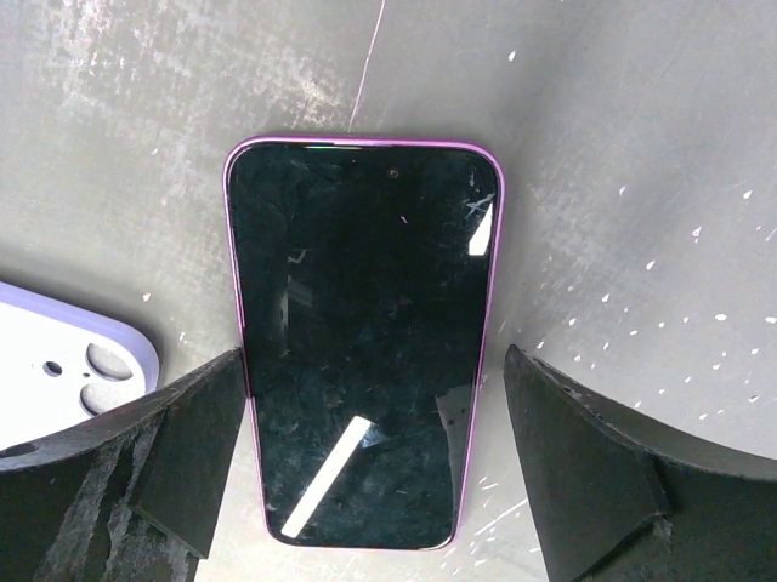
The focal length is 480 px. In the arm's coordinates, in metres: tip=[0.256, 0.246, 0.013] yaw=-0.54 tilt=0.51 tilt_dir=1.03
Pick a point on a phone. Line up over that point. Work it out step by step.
Phone: at (362, 239)
Spot straight below the gripper: (376, 359)
Offset right in the picture: about -0.004 m
Offset up in the picture: about 0.040 m
Picture right, in the arm's axes = (cos(yaw), sin(yaw)) = (cos(-0.54), sin(-0.54)) = (0.858, -0.514)
Picture up, in the arm's axes = (-sin(yaw), cos(yaw)) = (0.514, 0.858)
Move = offset right * picture right + offset up * picture up = -0.004 * (0.858, -0.514) + 0.040 * (0.514, 0.858) = (0.017, 0.036) m
Target = tip + move = (0.256, 0.246) + (0.017, 0.036) = (0.273, 0.282) m
Distance to move = sqrt(0.017^2 + 0.036^2) = 0.040 m
Lined up to begin with (within 0.02 m)? 0.040 >= 0.02, so no
